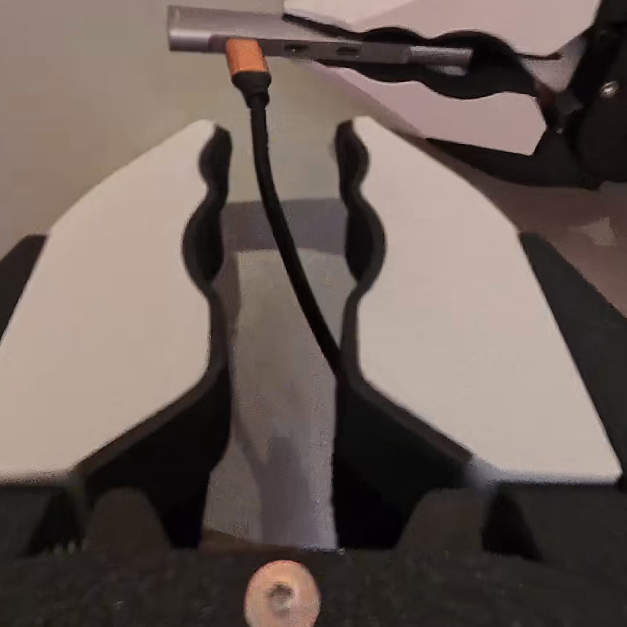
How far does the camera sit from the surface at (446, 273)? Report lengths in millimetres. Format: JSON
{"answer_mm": 88}

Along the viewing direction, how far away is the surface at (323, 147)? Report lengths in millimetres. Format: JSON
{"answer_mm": 285}

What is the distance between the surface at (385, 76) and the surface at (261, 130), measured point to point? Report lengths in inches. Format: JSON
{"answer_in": 2.5}

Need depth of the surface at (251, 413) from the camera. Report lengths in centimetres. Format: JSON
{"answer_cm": 25.6}

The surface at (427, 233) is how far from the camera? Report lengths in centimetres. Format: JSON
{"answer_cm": 9.4}

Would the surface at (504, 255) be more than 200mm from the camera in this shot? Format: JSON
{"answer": false}

